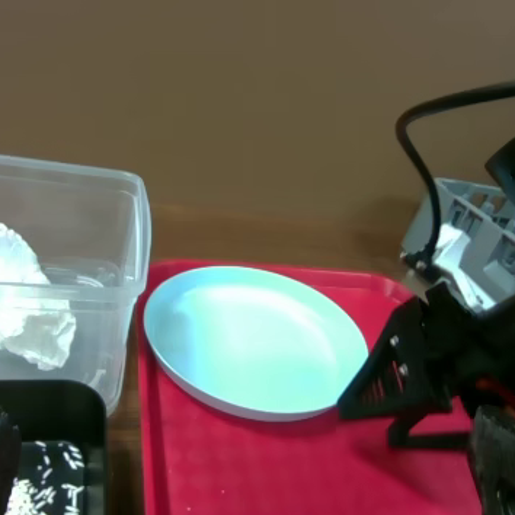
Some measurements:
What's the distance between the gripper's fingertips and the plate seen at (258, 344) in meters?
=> 0.305 meters from the fingertips.
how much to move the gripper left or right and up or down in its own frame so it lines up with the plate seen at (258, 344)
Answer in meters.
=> It's 0.012 meters to the right and 0.164 meters down.
